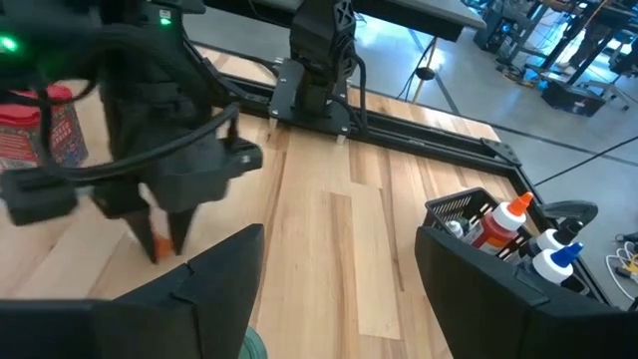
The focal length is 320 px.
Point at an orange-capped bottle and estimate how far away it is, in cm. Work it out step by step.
Location: (490, 234)
Opposite edges: (492, 211), (515, 236)
Size in pixels = sqrt((515 - 492)^2 + (236 - 211)^2) = 34 px
Real size ≈ 3.4 cm
Distance = focal length * real size / size in pixels = 320 * 3.4 / 34 = 32.0 cm
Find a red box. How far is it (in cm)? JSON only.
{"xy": [18, 116], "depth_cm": 26.7}
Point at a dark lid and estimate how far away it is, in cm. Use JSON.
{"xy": [565, 233], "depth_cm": 30.3}
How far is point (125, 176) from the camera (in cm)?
22.1
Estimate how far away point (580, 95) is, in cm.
353.3
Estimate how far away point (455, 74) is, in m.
3.566
